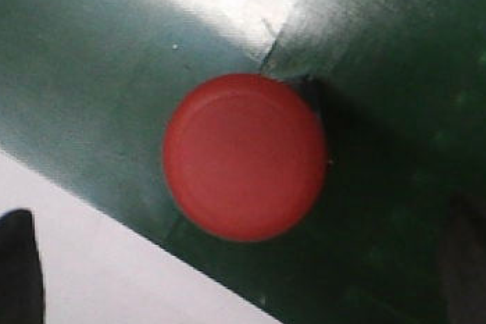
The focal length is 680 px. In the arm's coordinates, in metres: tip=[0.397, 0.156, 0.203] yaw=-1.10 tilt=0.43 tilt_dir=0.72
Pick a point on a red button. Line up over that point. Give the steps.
Red button: at (246, 157)
Going straight down, the gripper lands at: (253, 253)
Error right in the picture ~ 0.000 m
Error up in the picture ~ 0.017 m
Picture right, in the arm's axes = (cos(yaw), sin(yaw)) = (cos(-1.10), sin(-1.10)) = (0.454, -0.891)
Picture up, in the arm's axes = (-sin(yaw), cos(yaw)) = (0.891, 0.454)
Move = error right * picture right + error up * picture up = 0.000 * (0.454, -0.891) + 0.017 * (0.891, 0.454) = (0.015, 0.008) m
Target = tip + move = (0.397, 0.156) + (0.015, 0.008) = (0.412, 0.164) m
Distance to move = sqrt(0.015**2 + 0.008**2) = 0.017 m
Lined up before the move (within 0.02 m)? 0.017 < 0.02, so yes
